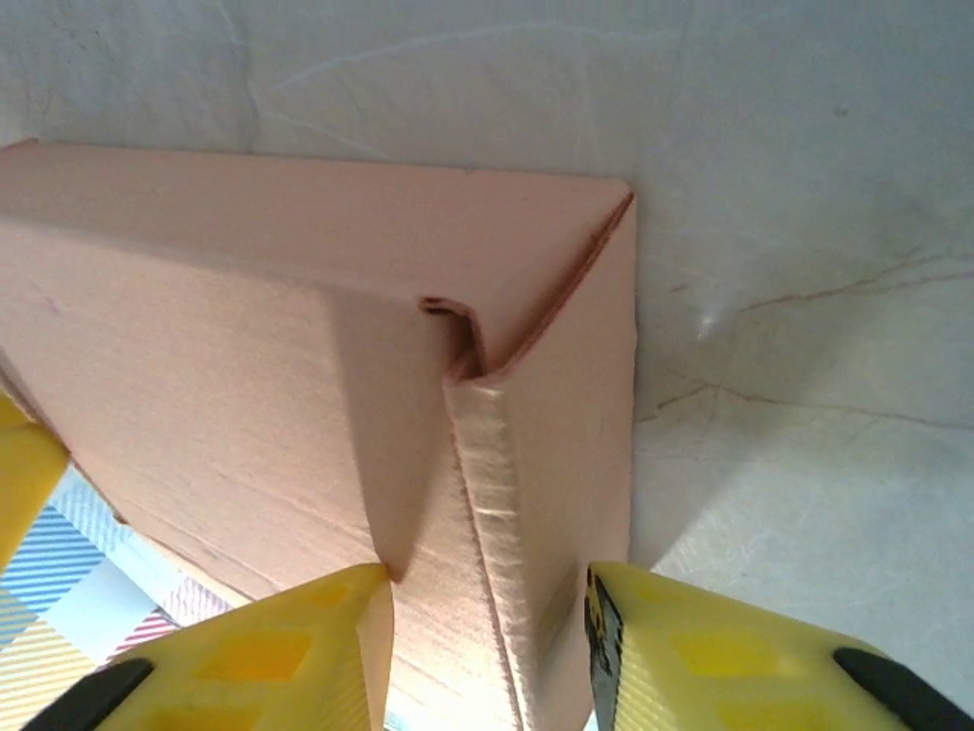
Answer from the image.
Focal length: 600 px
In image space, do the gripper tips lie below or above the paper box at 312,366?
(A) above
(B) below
(B)
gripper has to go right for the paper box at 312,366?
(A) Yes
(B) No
(B)
